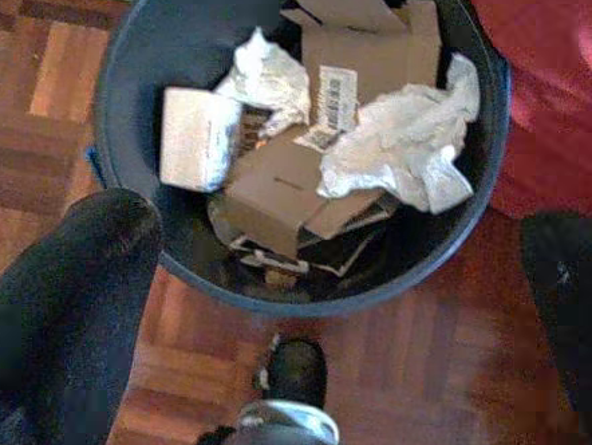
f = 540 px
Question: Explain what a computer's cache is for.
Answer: A cache keeps recently or frequently used data close at hand so that it can be accessed faster.

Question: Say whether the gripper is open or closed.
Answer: The gripper is open, with its two fingers wide apart.

Question: Estimate the distance from the camera to the label at pixel column 335, row 103. Measure in centimetres. Tell me briefly.
Answer: Approximately 49.9 centimeters.

Question: In terms of distance from the camera, does the spot at pixel column 56, row 322 exceed the small white box at pixel column 194, row 137?
Answer: Nope

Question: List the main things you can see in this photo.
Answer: Bin, cardboard boxes, crumpled paper, white box, red fabric, wooden floor, gripper fingers

Question: What distance is the bin at pixel column 149, row 51 from the camera at, in centimetres? Answer in a sentence.
Answer: It's roughly 41.4 centimeters from the lens.

Question: From the camera, how far is the spot at pixel column 40, row 0, in centimetres? Answer in a sentence.
Answer: I'd say 68.1 centimeters.

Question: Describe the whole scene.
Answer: A dark round bin holding brown cardboard, crumpled white paper and a small white box stands on a wooden parquet floor. Red fabric is at the right, and two dark gripper fingers reach in from the sides. A dark shoe-like object is visible below the bin.

